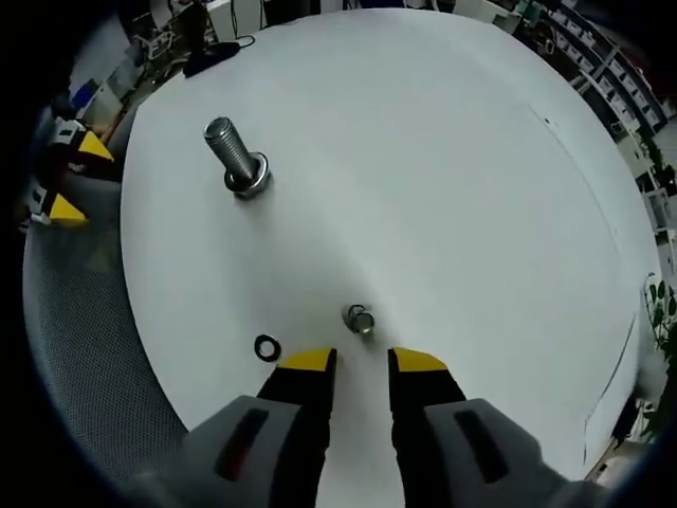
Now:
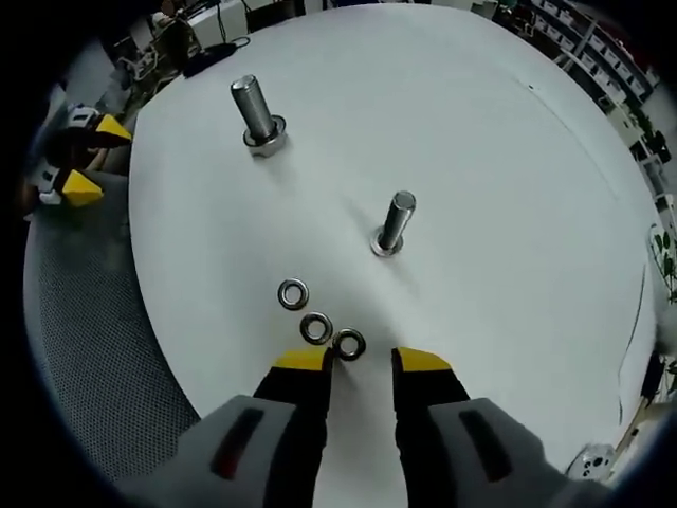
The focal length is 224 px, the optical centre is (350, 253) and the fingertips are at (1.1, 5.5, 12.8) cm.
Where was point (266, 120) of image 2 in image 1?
[246, 163]
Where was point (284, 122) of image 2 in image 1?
[266, 160]
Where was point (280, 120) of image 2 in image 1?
[263, 158]
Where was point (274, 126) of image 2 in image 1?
[256, 168]
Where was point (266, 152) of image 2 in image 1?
[248, 194]
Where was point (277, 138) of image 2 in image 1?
[259, 181]
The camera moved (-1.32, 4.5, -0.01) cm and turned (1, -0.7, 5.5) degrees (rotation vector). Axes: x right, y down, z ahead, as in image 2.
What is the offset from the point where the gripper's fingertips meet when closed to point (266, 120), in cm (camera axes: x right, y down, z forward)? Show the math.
Match in image 1: (246, 163)
Lens distortion: too large to triangulate
Estimated depth ~ 13.4 cm
Right of the camera ~ -6.2 cm
Down from the camera ~ -9.7 cm
Offset = (right, down, depth) - fingertips = (-6.2, -9.7, 13.4) - (1.1, 5.5, 12.8) = (-7.3, -15.2, 0.6) cm
Is that point where the fingertips would close? no
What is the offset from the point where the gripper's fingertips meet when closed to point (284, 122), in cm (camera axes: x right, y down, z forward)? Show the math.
Match in image 1: (266, 160)
Lens distortion: too large to triangulate
Estimated depth ~ 15.0 cm
Right of the camera ~ -5.3 cm
Down from the camera ~ -10.4 cm
Offset = (right, down, depth) - fingertips = (-5.3, -10.4, 15.0) - (1.1, 5.5, 12.8) = (-6.4, -15.9, 2.2) cm
Is that point where the fingertips would close? no
